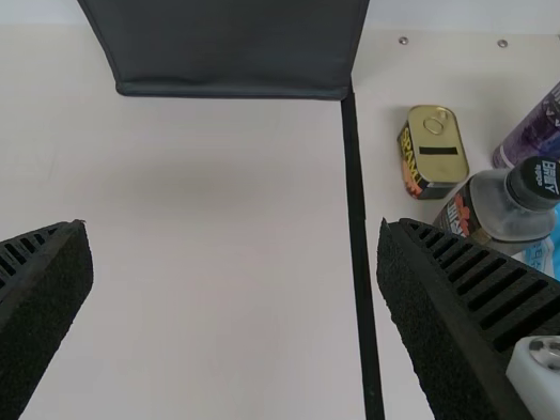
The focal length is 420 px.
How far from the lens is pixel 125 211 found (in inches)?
18.46

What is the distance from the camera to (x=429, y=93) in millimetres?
556

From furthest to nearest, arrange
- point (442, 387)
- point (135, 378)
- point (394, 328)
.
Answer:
point (394, 328) → point (135, 378) → point (442, 387)

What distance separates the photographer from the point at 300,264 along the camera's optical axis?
45.3 centimetres

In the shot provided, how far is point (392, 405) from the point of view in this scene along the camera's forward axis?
15.80 inches

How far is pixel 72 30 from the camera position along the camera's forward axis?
576 millimetres

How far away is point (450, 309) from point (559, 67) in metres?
0.654

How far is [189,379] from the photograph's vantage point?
0.401 m

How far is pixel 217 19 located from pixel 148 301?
302 mm

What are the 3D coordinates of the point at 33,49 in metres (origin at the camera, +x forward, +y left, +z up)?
(0.559, 0.340, 0.221)

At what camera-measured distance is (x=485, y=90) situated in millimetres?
563

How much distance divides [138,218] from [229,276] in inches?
4.85

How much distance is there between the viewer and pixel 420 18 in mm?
586

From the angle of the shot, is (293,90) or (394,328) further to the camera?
(293,90)

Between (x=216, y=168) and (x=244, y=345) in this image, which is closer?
(x=244, y=345)

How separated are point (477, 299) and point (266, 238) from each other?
0.386 meters

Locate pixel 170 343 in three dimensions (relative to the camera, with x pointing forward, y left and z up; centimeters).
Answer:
(41.4, 10.9, -13.3)
